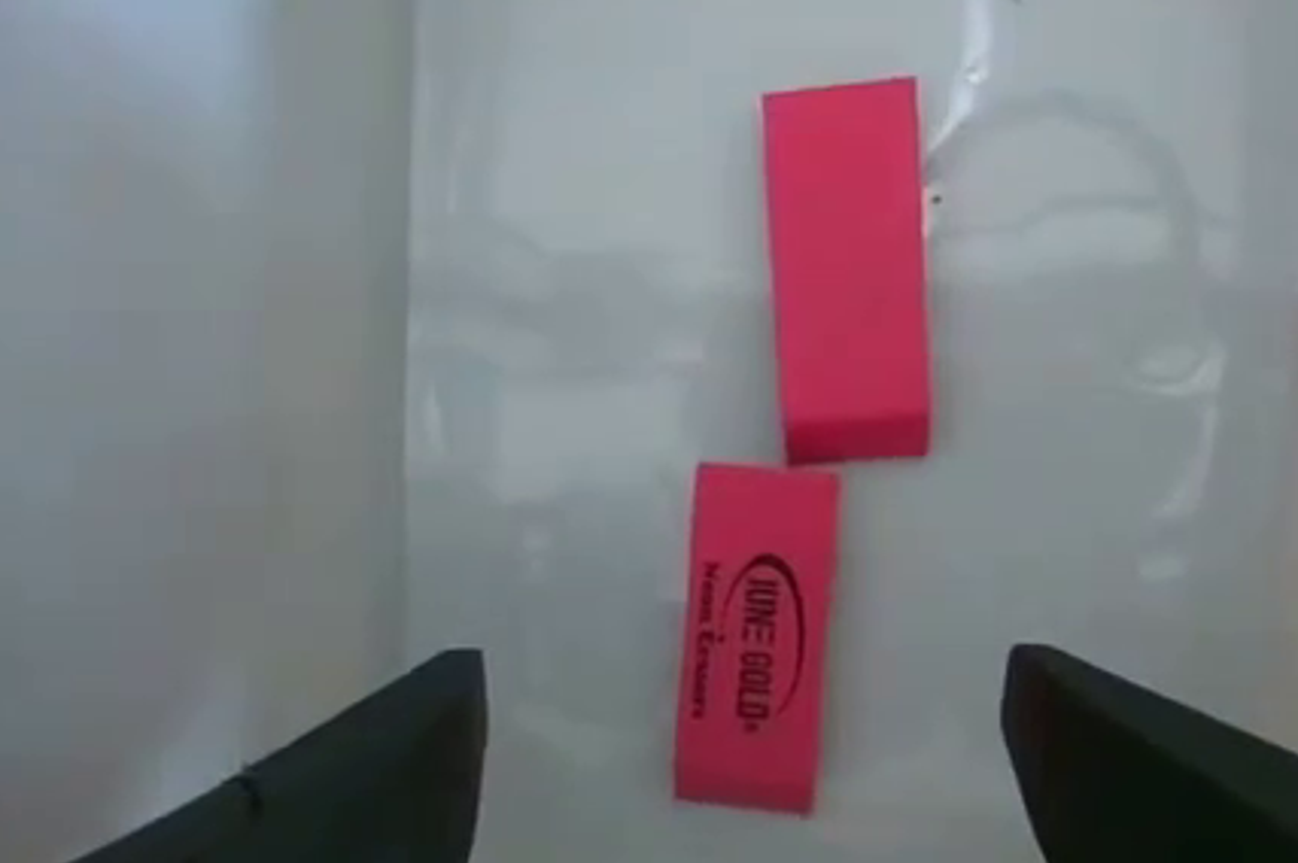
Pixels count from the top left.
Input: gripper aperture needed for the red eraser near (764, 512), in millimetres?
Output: 20 mm
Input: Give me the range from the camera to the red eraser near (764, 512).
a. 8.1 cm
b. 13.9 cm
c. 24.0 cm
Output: b. 13.9 cm
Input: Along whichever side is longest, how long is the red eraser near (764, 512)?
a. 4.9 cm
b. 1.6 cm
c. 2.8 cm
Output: a. 4.9 cm
